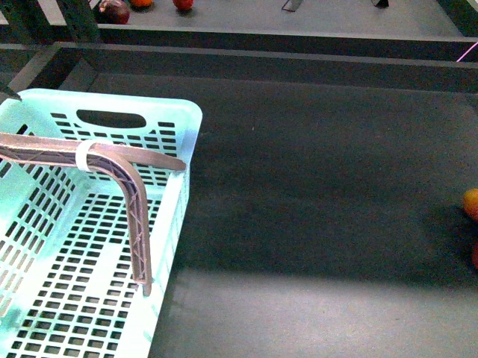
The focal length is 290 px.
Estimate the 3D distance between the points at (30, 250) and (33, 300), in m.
0.075
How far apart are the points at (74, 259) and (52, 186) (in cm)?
13.1
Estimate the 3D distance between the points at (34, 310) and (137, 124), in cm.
32.0
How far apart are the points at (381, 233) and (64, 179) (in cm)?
57.9
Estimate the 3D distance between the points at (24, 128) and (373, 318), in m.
0.602
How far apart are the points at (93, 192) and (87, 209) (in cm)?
3.9
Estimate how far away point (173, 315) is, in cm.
43.2
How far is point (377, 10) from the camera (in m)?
1.076
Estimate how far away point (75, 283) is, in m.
0.464
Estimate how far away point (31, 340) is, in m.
0.412
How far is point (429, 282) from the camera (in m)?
0.459
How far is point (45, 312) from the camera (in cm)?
43.5
